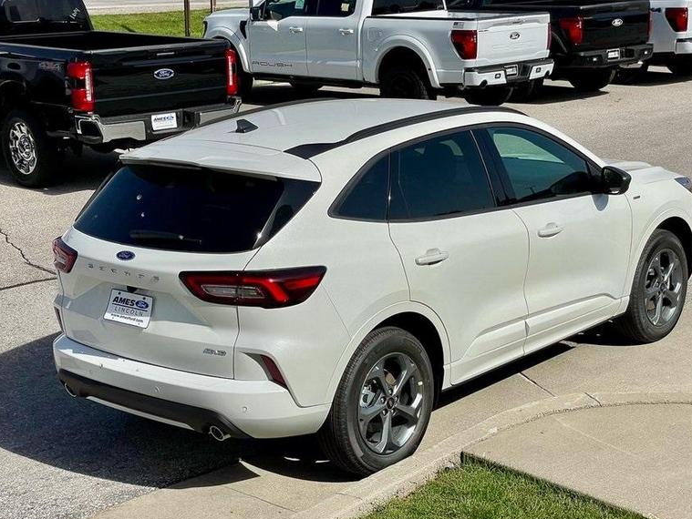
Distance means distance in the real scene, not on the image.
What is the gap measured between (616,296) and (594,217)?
0.54 metres

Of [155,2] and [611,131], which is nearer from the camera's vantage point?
[611,131]

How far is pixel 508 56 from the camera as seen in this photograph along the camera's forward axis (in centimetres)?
1664

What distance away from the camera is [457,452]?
17.2 ft

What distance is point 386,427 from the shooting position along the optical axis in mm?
5373

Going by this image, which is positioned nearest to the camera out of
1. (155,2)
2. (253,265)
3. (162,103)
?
(253,265)

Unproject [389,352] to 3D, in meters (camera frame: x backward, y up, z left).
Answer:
(-5.27, -0.42, -0.20)

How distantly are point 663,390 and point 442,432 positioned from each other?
3.86ft

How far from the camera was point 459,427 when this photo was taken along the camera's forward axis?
19.5 ft

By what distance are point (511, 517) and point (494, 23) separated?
1244cm

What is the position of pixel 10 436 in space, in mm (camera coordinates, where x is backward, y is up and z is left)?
(-6019, -901, 1705)

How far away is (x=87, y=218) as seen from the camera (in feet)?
18.3

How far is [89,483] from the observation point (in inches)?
215

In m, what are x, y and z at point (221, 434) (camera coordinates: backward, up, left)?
(-5.01, -0.74, 0.53)

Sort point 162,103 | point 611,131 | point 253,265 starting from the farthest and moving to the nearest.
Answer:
point 611,131, point 162,103, point 253,265

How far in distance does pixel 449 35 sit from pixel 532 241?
1062cm

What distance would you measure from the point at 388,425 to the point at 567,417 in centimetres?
96

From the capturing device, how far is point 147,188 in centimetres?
539

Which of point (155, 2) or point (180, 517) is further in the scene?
point (155, 2)

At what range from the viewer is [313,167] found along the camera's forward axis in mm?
5224

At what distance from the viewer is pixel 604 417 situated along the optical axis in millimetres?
5758

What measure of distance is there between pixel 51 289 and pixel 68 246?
323 centimetres
